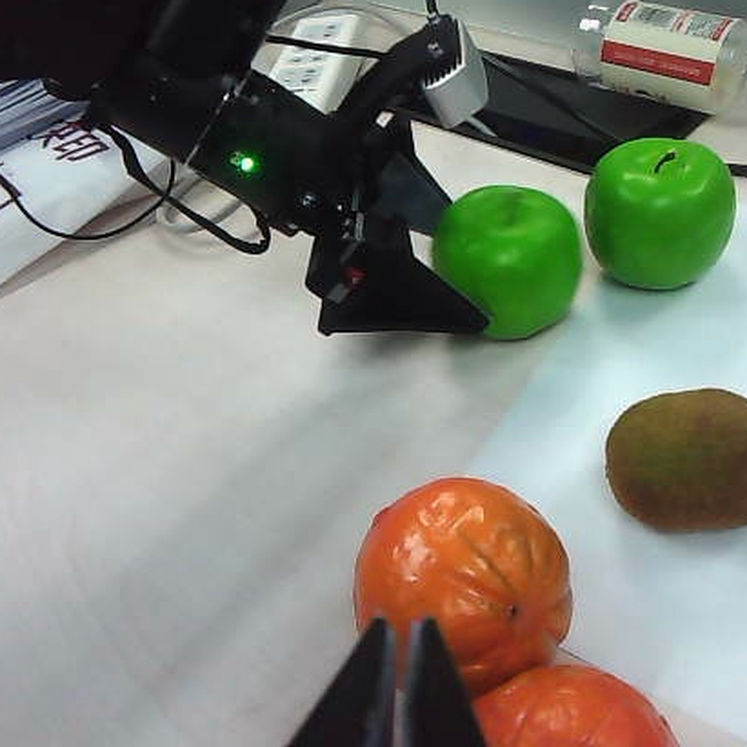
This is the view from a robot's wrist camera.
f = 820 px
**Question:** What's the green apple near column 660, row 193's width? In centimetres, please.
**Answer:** Maybe 7.5 centimetres.

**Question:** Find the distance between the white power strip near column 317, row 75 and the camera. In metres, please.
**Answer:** About 0.627 metres from the camera.

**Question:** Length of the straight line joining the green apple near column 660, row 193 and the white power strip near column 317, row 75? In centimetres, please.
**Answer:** The distance is about 32.4 centimetres.

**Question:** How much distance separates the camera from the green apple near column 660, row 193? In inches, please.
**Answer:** Close to 16.3 inches.

